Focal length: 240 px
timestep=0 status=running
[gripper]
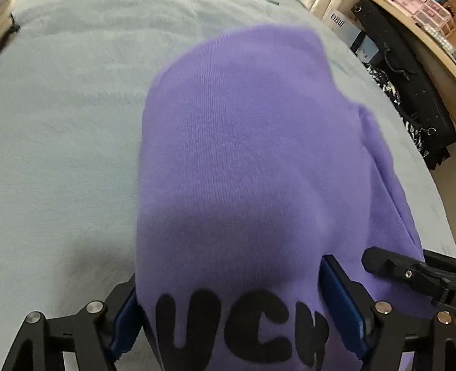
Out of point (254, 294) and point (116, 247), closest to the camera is point (254, 294).
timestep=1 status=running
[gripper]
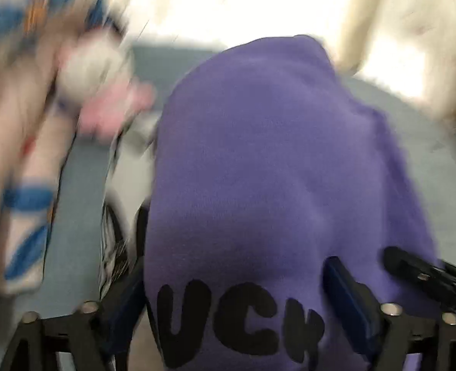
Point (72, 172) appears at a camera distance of 13.0 inches.
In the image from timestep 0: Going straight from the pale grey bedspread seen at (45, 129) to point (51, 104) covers 1.2 inches.
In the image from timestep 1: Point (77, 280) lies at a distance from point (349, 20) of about 39.7 inches.
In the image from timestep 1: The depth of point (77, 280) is 9.2 inches.
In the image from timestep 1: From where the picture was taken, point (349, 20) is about 23.7 inches away.
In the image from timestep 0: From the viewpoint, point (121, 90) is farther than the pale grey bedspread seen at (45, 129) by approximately 1.8 inches.
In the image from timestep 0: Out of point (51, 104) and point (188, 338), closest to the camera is point (188, 338).
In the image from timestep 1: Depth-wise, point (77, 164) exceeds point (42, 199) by 2.7 inches.
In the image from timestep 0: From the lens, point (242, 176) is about 3.1 inches away.
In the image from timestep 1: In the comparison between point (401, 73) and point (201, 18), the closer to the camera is point (201, 18).
